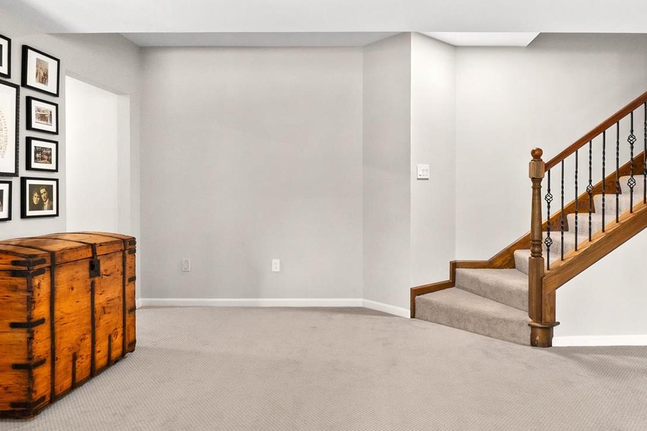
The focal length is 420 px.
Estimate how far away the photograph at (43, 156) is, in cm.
290.9
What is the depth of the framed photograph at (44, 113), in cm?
291.0
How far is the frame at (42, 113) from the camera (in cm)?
291.0
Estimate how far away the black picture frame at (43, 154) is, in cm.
290.9
